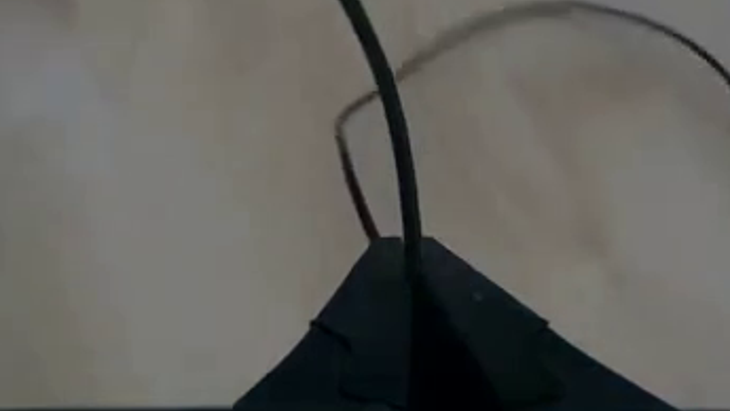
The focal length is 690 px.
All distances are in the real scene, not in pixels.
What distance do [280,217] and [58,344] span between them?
75mm

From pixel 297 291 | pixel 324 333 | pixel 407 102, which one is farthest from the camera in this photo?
pixel 407 102

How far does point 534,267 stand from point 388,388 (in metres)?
0.159

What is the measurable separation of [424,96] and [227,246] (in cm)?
8.2

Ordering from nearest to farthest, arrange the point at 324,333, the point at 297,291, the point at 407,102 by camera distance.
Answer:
the point at 324,333 < the point at 297,291 < the point at 407,102

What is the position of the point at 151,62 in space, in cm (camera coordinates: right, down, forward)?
(-7.5, -5.0, 23.5)

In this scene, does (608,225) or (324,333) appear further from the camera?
(608,225)

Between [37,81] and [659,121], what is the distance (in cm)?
21.3

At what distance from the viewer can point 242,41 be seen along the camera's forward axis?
239 millimetres

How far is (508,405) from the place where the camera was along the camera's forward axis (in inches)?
2.41

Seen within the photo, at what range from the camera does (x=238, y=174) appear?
0.222 meters

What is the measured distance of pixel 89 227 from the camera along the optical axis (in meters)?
0.214

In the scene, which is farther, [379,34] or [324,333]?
[379,34]

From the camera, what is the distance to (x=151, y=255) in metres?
0.212

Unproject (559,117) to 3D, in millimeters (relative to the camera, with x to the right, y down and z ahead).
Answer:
(65, -30, 232)

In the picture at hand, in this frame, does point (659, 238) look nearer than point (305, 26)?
Yes

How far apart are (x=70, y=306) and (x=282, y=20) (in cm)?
11.9

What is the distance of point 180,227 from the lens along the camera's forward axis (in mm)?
215

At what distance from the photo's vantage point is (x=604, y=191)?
223 millimetres

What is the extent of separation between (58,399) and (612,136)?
7.46 inches

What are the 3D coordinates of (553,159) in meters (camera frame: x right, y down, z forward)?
(0.061, -0.015, 0.226)

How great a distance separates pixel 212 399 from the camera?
0.198 m

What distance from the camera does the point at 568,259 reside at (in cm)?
21.5
